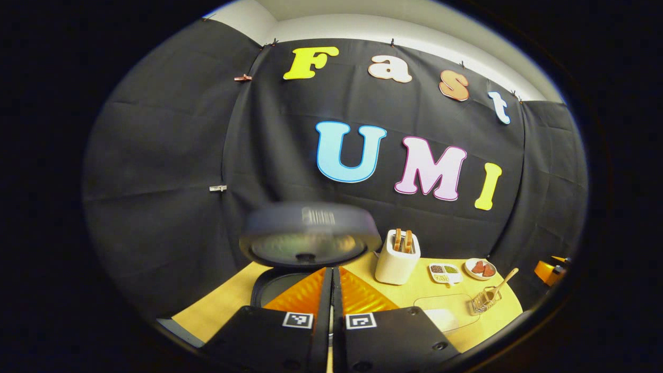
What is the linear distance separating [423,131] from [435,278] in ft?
2.459

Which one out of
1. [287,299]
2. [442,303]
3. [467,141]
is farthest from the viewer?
[467,141]

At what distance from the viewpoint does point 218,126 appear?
26.99 inches

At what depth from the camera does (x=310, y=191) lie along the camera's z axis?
0.787 meters

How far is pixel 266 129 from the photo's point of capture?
773mm

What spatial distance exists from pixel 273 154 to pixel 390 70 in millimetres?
801

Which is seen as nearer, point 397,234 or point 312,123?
point 397,234

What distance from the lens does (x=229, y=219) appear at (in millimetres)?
807

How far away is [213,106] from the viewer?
0.604 m

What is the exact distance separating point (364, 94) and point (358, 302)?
0.889 meters

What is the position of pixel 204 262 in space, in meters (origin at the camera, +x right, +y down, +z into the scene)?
(-0.705, 0.463, 0.644)

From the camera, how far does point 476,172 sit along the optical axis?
0.647 m

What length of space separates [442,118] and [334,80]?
0.598 meters

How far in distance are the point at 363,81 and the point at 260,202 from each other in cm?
89.1

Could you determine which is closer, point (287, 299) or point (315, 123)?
point (287, 299)

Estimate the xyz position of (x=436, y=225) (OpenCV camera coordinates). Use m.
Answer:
(0.518, 0.214, 0.702)

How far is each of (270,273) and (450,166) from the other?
0.874 m

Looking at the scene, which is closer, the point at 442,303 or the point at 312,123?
the point at 442,303

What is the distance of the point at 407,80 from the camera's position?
2.149 ft

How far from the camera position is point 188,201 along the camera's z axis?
0.586m

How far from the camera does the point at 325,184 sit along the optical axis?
0.785m

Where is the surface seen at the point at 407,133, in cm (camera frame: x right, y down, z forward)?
(35.8, -28.6, 70.9)

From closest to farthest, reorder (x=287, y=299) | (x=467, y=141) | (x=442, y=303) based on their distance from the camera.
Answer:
(x=287, y=299) < (x=442, y=303) < (x=467, y=141)
